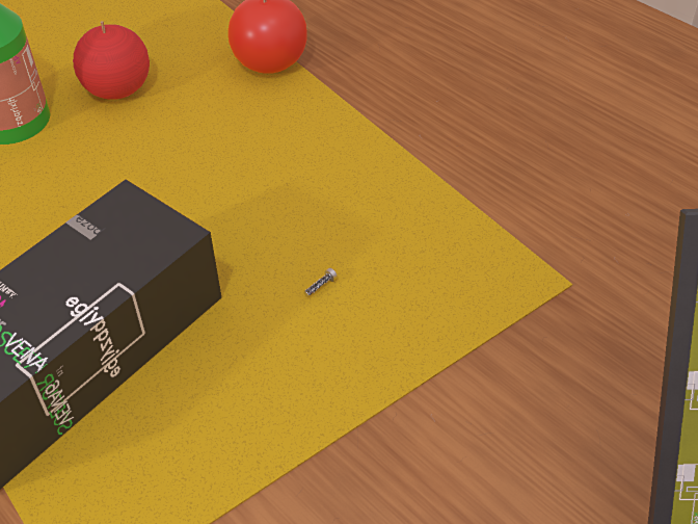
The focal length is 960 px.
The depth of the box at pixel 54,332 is 553mm.
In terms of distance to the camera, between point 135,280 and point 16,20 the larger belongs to point 16,20.
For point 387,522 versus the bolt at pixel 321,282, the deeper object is the bolt at pixel 321,282.
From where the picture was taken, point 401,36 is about 863mm away.
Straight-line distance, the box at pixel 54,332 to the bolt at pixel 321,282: 187mm.
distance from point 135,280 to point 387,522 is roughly 208mm
